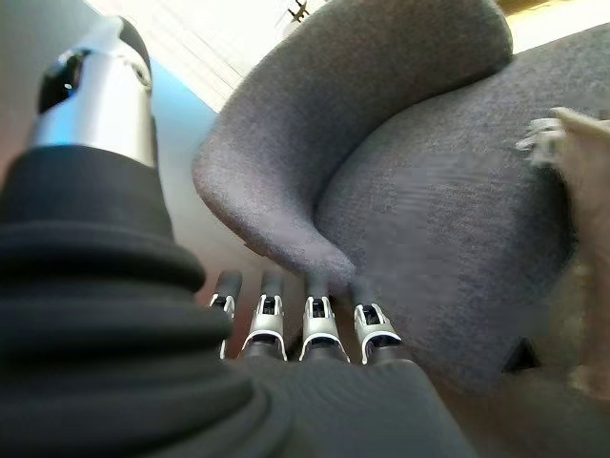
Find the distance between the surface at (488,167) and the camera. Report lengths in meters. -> Approximately 0.454 m.
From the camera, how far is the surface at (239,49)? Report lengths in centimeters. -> I'd say 180.2 cm.
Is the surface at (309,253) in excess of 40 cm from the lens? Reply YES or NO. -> YES
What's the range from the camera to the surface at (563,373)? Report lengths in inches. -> The camera is 21.3 in from the surface at (563,373).
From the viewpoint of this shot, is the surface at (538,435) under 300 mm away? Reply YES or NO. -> NO
